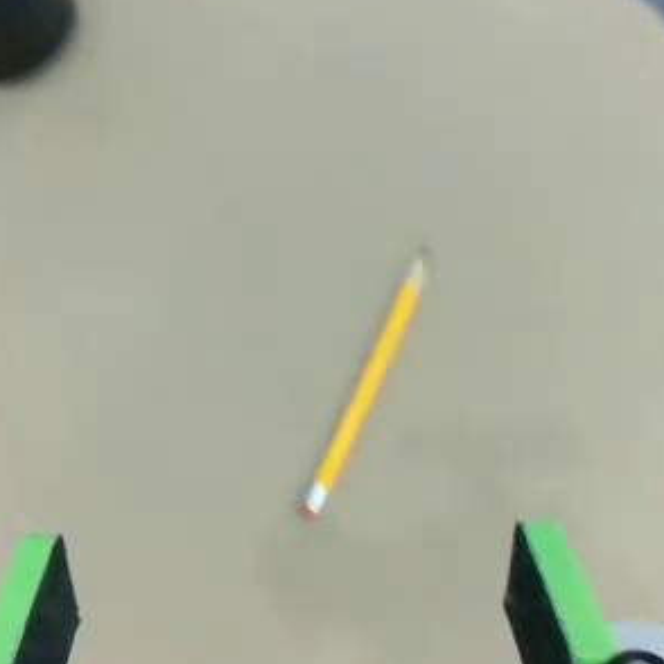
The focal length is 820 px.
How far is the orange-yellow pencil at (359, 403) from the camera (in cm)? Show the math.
Physical size ≈ 14.9 cm
Endpoints: (309, 516), (424, 263)
Apparent size = √((424 − 309)² + (516 − 263)²) = 278 px
Depth = focal length × physical size ÷ apparent size = 820 × 14.9 ÷ 278 = 43.9 cm
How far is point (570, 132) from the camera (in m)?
0.45
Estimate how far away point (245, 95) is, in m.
0.45
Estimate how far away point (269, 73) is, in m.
0.45
